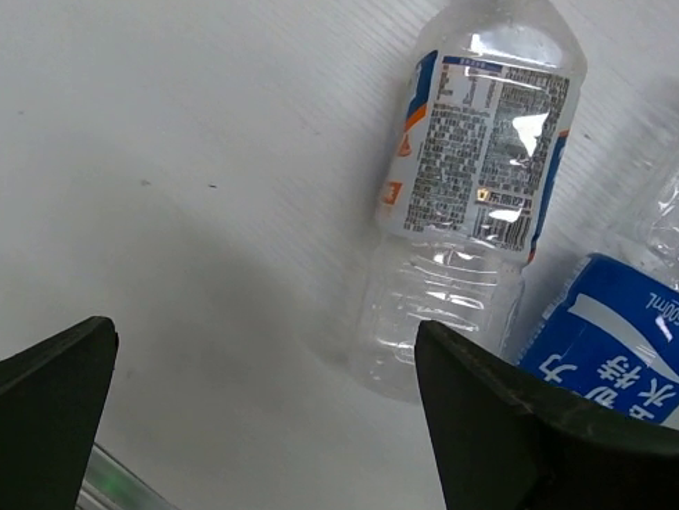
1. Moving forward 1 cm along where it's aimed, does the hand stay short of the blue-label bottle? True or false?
true
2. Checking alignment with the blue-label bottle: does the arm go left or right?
right
